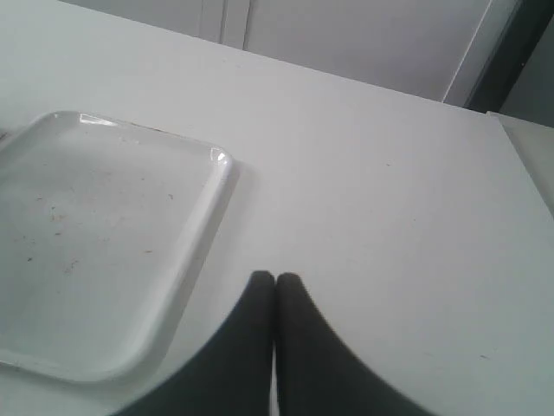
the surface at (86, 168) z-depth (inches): 16.0
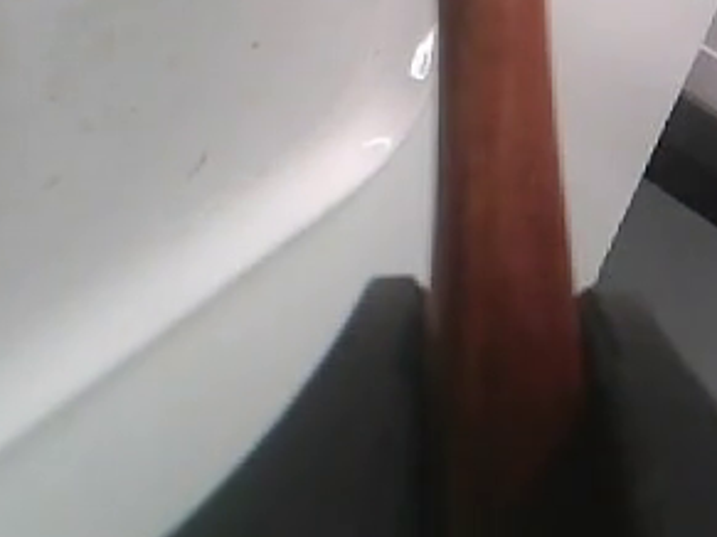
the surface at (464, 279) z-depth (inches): 4.0
